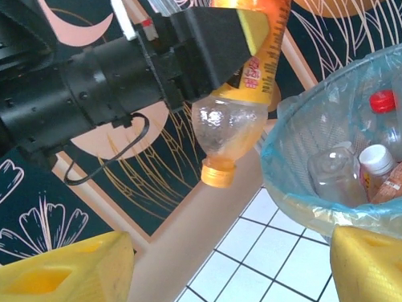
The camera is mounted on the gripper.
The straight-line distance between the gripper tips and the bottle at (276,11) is 0.205 m.
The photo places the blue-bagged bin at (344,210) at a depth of 0.240 m.
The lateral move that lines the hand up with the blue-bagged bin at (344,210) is 0.089 m to the right.
